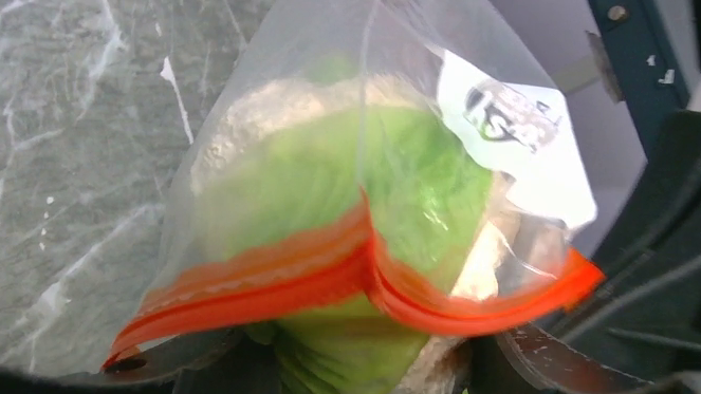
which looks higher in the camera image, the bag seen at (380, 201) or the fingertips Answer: The bag seen at (380, 201).
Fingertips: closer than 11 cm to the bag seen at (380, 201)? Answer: Yes.
